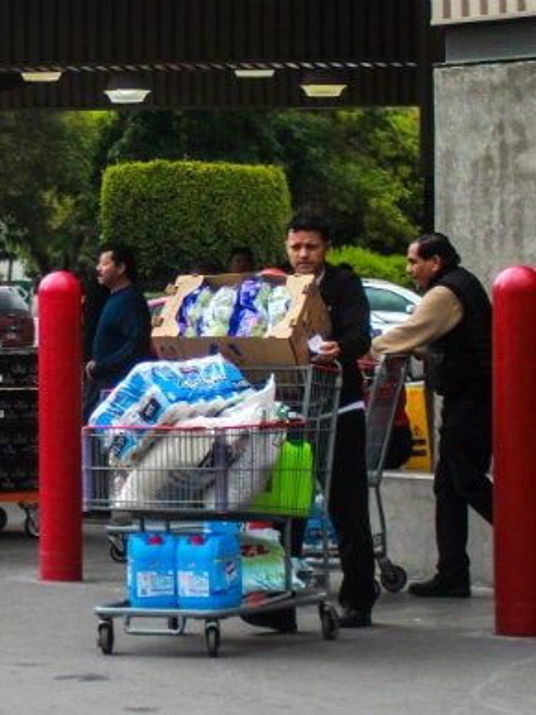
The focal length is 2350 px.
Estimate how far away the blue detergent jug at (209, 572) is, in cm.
1024.2
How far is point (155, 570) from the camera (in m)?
10.336
